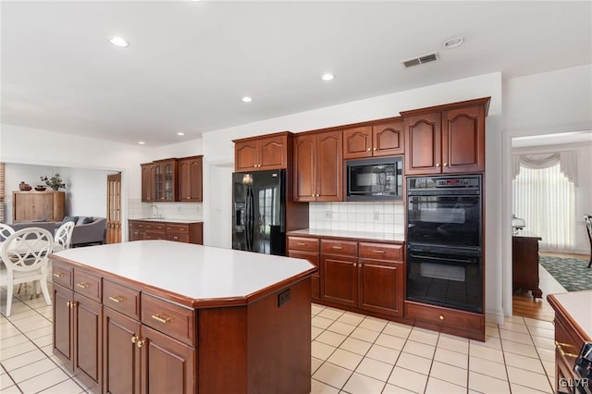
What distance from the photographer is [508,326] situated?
9.13ft

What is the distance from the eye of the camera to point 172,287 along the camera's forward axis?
131 centimetres

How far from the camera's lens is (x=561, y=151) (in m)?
6.31

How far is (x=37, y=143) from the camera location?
16.1 feet

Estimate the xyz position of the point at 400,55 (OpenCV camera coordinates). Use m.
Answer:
(0.96, -1.31, 2.49)

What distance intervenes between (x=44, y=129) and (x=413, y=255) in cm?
648

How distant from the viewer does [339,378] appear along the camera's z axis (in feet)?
6.52

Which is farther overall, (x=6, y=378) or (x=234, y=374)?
(x=6, y=378)

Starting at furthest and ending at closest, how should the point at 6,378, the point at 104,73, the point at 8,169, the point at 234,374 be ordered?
the point at 8,169 > the point at 104,73 > the point at 6,378 > the point at 234,374

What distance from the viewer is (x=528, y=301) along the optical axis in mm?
3424

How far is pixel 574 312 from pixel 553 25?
2.21 metres

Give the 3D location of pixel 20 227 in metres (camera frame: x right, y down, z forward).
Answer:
(-6.71, 0.76, 6.59)

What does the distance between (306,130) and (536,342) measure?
3.38 meters

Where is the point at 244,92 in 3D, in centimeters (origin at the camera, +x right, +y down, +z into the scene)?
(-64, -129, 335)

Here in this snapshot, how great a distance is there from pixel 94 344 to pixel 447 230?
296 cm

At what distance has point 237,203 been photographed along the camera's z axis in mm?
4020

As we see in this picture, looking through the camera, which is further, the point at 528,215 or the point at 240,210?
the point at 528,215

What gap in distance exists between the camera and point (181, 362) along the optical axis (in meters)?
1.22

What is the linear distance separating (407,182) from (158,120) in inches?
157

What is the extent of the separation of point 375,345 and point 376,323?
1.54 feet

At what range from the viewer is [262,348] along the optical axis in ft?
4.31

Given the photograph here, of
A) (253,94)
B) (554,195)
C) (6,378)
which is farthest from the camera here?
(554,195)

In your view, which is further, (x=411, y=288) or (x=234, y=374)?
(x=411, y=288)
